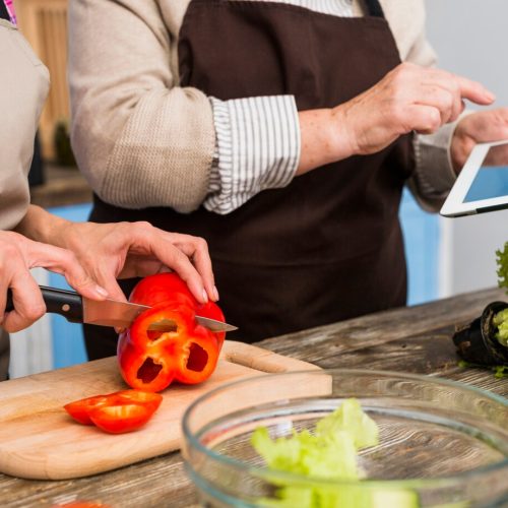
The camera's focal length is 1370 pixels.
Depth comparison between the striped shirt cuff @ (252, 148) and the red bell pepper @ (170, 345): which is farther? the striped shirt cuff
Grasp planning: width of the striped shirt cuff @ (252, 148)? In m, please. ~0.089 m
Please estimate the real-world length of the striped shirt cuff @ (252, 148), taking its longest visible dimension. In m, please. ~0.131 m
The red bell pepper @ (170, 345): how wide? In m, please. ~0.084 m
